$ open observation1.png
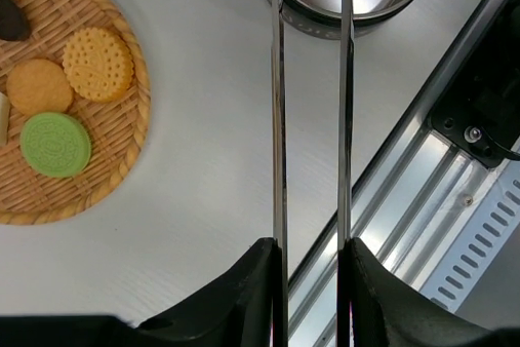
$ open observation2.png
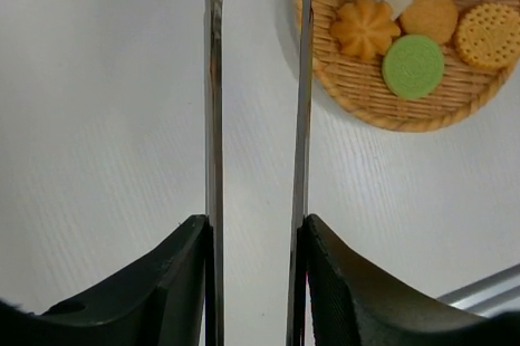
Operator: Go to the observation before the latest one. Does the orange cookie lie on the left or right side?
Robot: Left.
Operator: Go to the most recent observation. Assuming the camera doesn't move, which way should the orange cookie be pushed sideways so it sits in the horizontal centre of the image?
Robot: Left.
